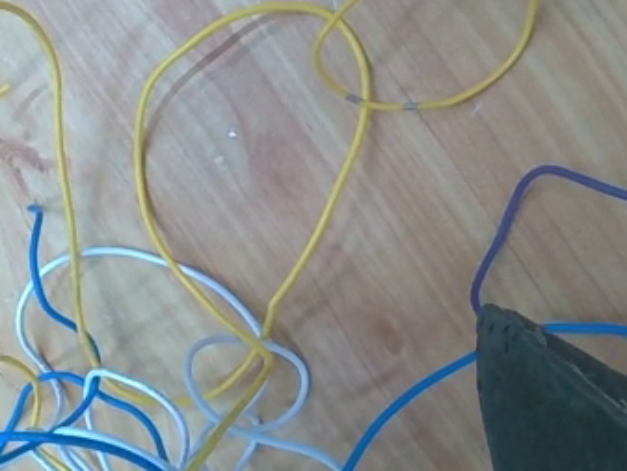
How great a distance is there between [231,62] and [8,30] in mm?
65

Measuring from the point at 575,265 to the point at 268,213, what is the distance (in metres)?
0.074

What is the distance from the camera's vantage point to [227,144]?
0.660 ft

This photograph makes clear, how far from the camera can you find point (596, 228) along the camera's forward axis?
0.606 feet

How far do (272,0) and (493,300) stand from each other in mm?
89

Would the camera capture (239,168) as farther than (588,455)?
Yes

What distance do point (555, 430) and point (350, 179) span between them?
0.098m

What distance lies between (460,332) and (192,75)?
0.092 metres

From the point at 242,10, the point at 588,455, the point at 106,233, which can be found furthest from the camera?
the point at 106,233

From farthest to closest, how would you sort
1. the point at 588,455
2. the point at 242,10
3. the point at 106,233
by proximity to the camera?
the point at 106,233
the point at 242,10
the point at 588,455

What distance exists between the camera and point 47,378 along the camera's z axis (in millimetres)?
218

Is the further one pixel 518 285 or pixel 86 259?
pixel 86 259

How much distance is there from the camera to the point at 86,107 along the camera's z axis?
0.684 ft

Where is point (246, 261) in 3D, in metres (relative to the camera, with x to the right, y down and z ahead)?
(-0.018, 0.007, 0.205)

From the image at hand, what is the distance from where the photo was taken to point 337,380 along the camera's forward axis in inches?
8.06

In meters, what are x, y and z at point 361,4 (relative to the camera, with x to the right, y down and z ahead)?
(0.011, -0.054, 0.188)

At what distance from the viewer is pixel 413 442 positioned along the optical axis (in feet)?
0.665

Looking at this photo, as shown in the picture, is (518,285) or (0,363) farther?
(0,363)

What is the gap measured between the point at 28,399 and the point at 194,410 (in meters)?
0.052

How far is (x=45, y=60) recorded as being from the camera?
209 millimetres

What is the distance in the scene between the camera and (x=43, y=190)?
0.708ft

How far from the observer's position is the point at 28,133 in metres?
0.214

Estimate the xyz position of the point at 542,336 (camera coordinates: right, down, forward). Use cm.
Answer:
(3.5, 1.5, 12.5)
